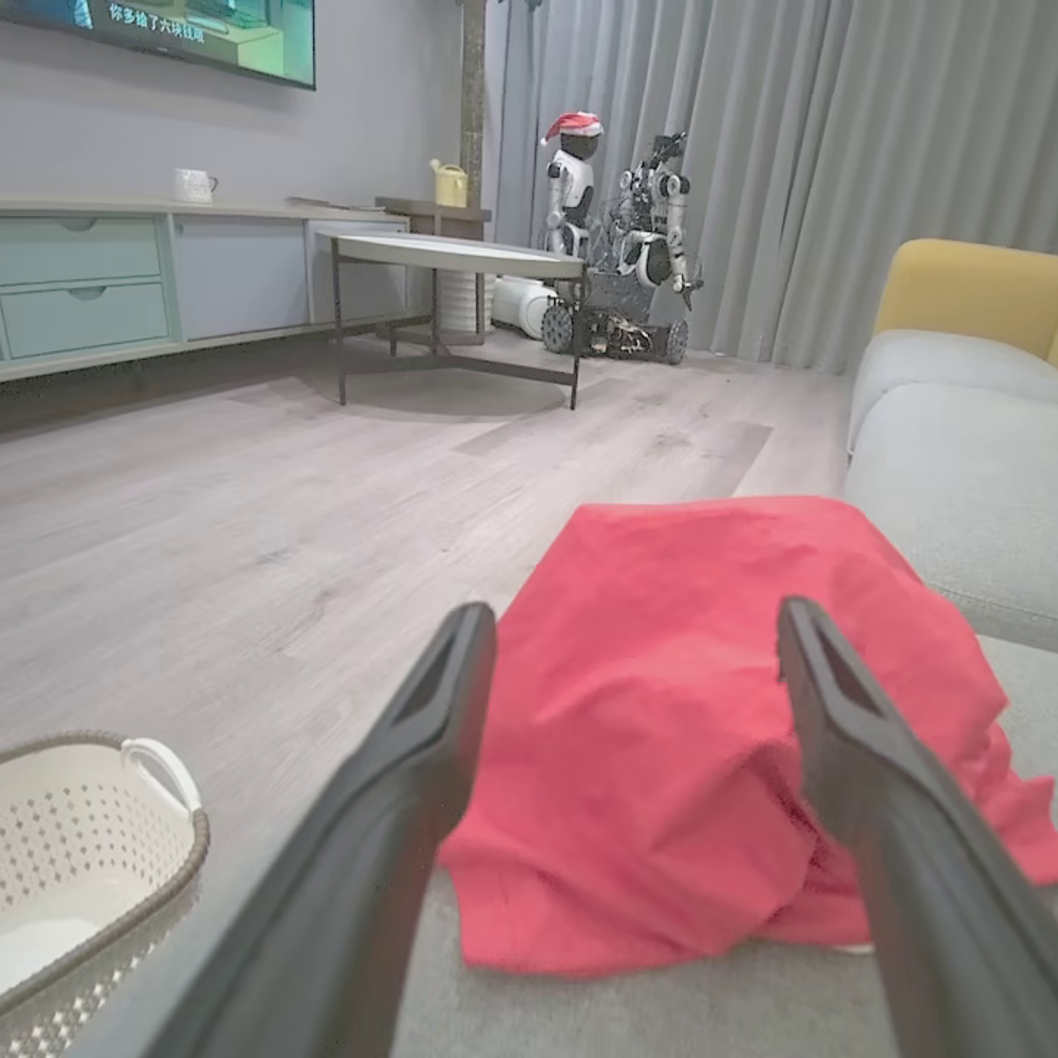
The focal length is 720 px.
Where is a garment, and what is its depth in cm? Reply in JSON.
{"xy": [639, 854], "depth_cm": 23.6}
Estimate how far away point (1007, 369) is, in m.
1.883
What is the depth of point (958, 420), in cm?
116.0
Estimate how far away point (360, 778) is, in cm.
7.6
